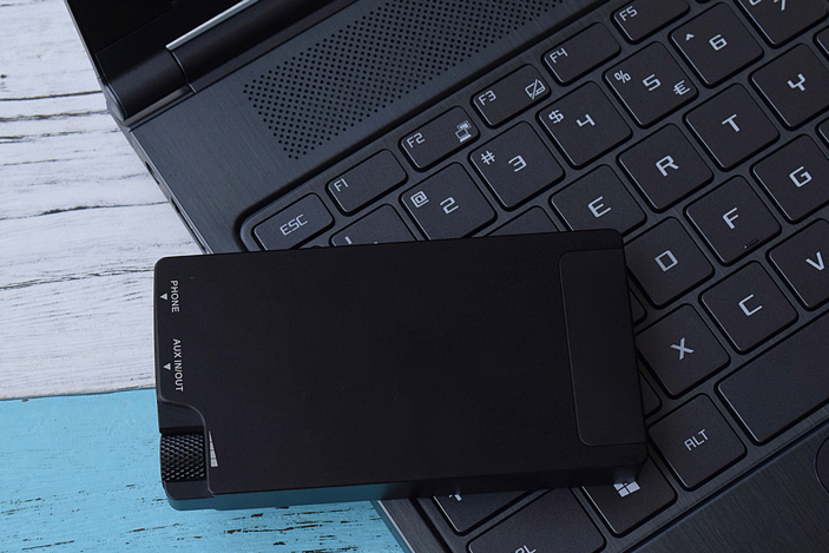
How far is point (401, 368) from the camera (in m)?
0.47
